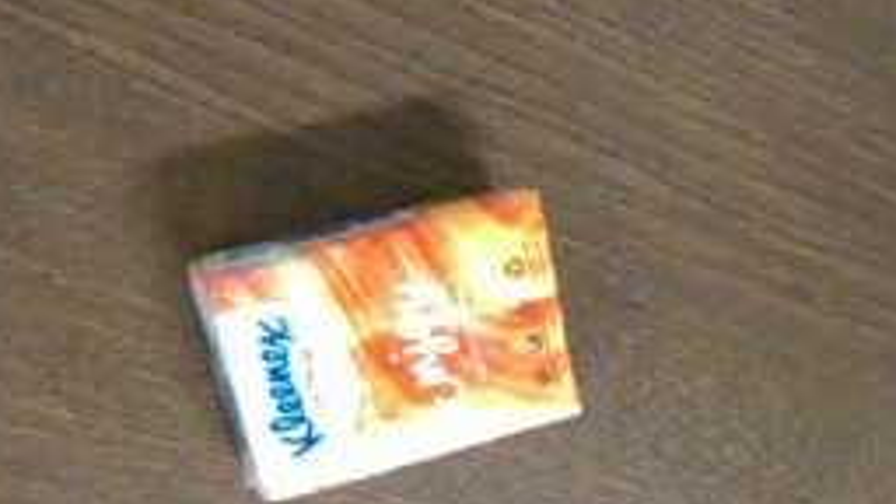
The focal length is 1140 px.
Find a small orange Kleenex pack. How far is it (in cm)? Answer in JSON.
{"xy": [383, 320], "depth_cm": 24.0}
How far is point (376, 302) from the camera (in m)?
0.240
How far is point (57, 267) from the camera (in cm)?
24.9
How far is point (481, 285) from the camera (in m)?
0.246
